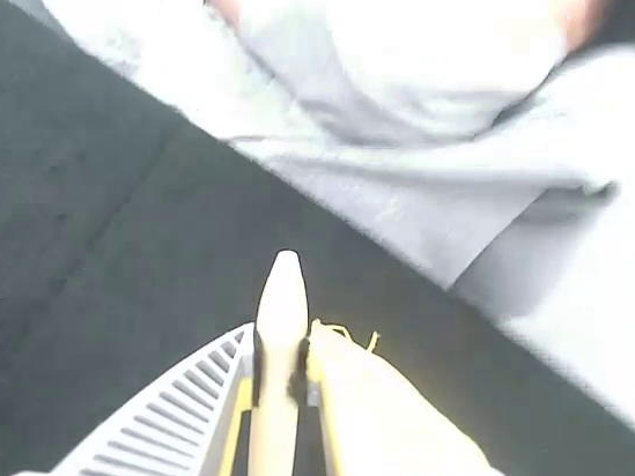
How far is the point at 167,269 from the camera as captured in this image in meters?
0.361

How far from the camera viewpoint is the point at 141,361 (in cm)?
33.2

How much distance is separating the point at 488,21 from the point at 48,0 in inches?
16.54

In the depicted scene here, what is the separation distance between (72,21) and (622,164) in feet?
1.632

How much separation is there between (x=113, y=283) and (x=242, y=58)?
0.912 ft

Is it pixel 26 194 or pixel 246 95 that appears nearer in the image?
pixel 26 194

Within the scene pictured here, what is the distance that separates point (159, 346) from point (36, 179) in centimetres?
13.6

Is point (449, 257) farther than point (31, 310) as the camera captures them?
Yes

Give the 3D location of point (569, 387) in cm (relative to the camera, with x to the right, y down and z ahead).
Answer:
(23.9, 14.2, 51.7)

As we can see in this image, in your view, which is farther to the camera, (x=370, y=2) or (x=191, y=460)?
(x=370, y=2)

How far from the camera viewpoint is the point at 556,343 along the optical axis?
22.26 inches

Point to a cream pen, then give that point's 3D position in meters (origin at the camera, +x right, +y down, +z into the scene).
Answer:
[278, 384], at (-0.011, 0.040, 0.144)

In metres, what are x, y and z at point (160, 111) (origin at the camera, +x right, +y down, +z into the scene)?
(-0.123, -0.099, 0.404)

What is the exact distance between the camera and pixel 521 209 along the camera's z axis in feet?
1.554

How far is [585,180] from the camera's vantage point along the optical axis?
0.380 metres

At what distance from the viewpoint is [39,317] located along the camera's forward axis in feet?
1.022

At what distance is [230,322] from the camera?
14.57 inches

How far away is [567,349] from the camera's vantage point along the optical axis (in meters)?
0.565
